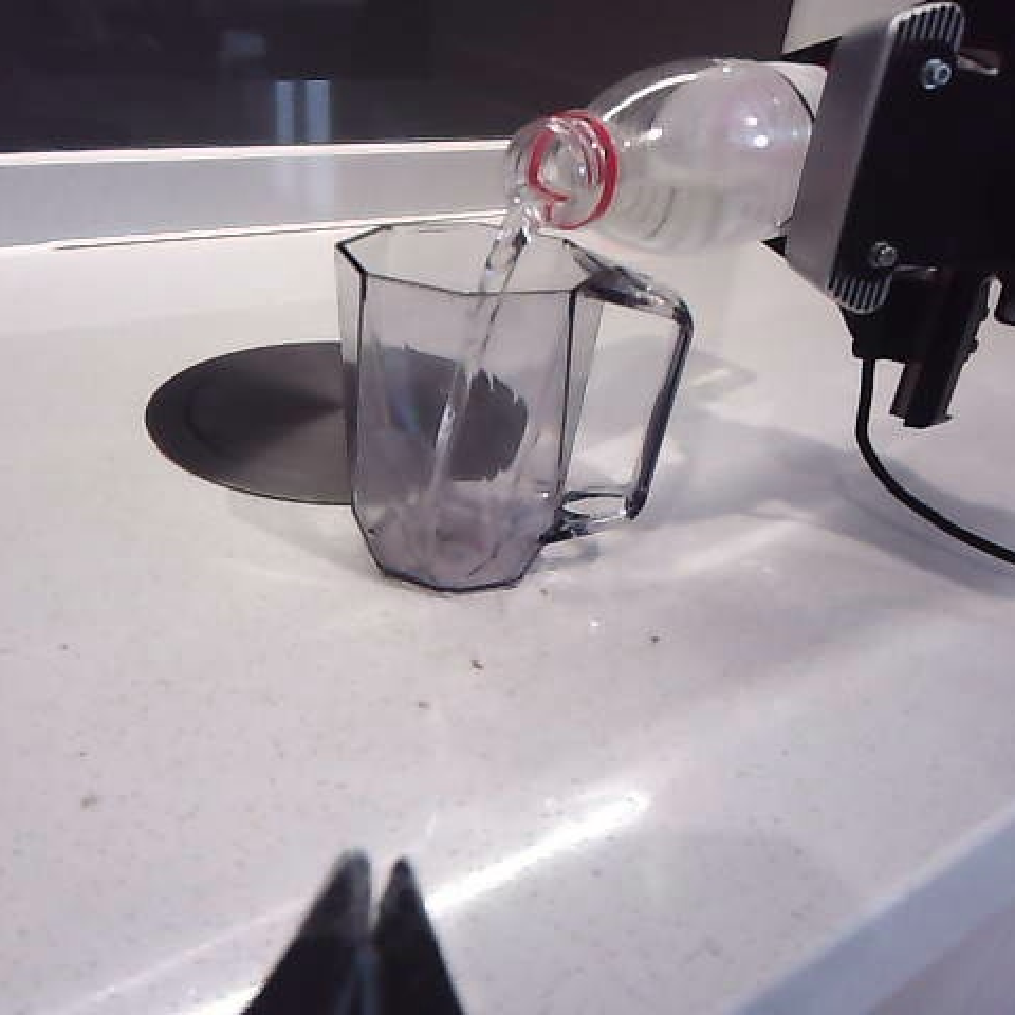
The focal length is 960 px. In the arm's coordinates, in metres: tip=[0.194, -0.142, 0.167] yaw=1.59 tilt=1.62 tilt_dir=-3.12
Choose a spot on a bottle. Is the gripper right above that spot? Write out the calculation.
Bottle: at (686, 159)
Spot straight below the gripper: below the picture
Error right in the picture ≈ 0.073 m
Error up in the picture ≈ 0.245 m
Picture right, in the arm's axes = (cos(yaw), sin(yaw)) = (cos(1.59), sin(1.59)) = (-0.019, 1.000)
Picture up, in the arm's axes = (-sin(yaw), cos(yaw)) = (-1.000, -0.019)
Move = error right × picture right + error up × picture up = 0.073 × (-0.019, 1.000) + 0.245 × (-1.000, -0.019) = (-0.246, 0.068) m
Target = tip + move = (0.194, -0.142) + (-0.246, 0.068) = (-0.052, -0.074) m
Distance to move = √((-0.246)² + 0.068²) = 0.255 m
Lined up (within 0.02 m)? 0.255 ≥ 0.02, so no
